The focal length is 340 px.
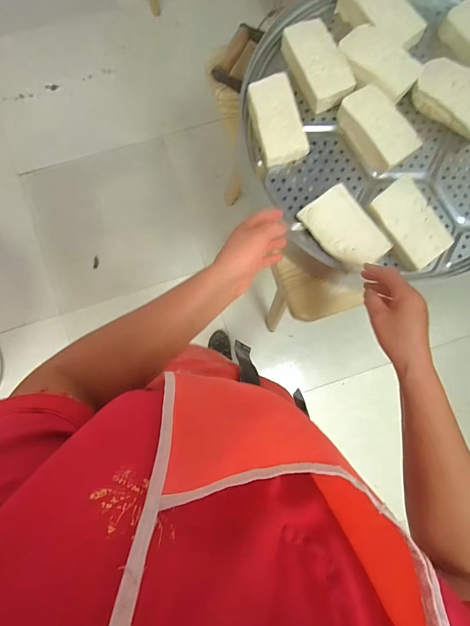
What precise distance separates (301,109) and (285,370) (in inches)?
38.29

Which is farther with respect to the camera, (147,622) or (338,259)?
(338,259)

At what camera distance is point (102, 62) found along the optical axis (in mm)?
1442

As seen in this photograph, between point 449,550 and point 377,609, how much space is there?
0.680 feet

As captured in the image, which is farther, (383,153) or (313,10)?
(313,10)

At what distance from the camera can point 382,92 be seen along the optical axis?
550mm

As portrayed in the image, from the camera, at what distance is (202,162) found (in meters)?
1.380

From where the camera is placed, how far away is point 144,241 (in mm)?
1456

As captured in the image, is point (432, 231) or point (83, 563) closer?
point (83, 563)

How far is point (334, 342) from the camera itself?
1273 mm

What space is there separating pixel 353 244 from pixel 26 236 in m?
1.311

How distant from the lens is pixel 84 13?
1418 mm

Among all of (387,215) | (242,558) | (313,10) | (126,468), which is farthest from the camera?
(313,10)

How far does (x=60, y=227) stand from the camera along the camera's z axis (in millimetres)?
1364

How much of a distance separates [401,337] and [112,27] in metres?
1.758

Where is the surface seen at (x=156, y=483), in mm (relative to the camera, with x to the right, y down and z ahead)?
(-43, 93, 185)

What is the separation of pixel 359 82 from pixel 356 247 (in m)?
0.282

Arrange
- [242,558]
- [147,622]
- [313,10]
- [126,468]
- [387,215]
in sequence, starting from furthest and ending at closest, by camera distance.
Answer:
[313,10], [387,215], [126,468], [242,558], [147,622]

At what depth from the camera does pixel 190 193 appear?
4.677ft

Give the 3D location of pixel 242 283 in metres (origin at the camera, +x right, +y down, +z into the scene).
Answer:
(0.009, -0.035, 0.405)

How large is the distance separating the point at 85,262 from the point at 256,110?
3.527ft

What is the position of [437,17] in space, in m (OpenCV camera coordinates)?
(0.370, -0.541, 0.619)

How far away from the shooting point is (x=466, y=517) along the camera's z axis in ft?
1.093
